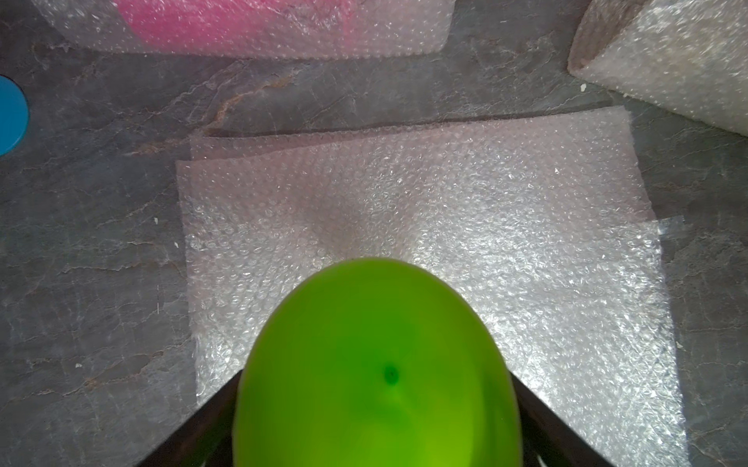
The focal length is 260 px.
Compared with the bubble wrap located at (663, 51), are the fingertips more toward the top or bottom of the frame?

Bottom

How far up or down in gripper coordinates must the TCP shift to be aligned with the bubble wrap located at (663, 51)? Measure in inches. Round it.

Up 4 inches

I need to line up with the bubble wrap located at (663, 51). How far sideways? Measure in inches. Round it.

Right 9 inches

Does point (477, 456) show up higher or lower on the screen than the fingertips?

Lower

